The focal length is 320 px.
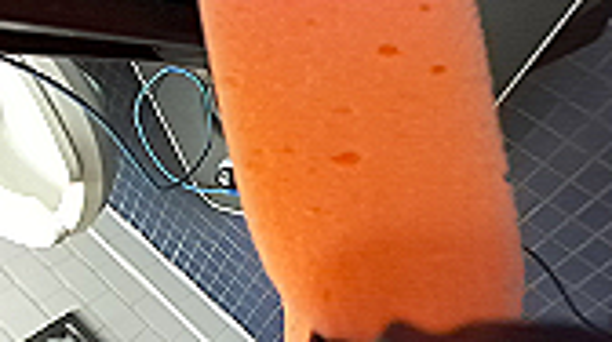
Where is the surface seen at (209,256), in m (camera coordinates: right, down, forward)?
(-0.280, 0.264, 1.015)

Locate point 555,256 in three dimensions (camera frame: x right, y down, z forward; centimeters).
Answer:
(49.3, 15.8, 60.3)

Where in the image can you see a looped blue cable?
[169, 129]

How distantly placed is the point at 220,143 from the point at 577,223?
2.112 feet

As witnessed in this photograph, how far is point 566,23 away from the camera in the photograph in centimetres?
30.0

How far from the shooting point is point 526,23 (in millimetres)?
296

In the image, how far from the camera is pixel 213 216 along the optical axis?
955mm

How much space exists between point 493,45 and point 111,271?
3.778 feet

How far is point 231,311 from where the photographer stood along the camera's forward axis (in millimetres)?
1051

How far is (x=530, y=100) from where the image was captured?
54.5 cm

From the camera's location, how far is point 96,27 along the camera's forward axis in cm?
13.7

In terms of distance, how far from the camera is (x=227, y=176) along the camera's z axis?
0.469m

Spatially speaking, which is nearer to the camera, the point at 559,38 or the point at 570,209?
the point at 559,38

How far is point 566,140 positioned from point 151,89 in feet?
2.295

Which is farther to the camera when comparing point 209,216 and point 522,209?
point 209,216

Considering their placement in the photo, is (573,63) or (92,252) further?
(92,252)

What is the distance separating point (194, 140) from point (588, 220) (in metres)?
0.693

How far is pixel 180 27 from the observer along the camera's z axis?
0.176m
